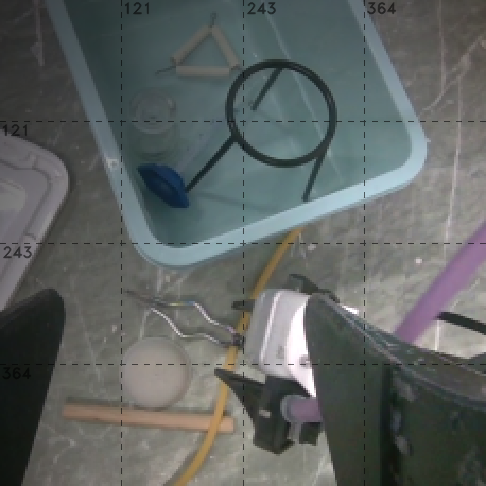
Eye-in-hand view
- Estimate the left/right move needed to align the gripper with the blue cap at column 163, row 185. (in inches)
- 1.2 inches left
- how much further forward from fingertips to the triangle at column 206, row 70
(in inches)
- 13.2 inches
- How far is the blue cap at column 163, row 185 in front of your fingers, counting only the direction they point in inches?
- 8.3 inches
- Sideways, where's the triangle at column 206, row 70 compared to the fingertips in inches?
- 0.3 inches right
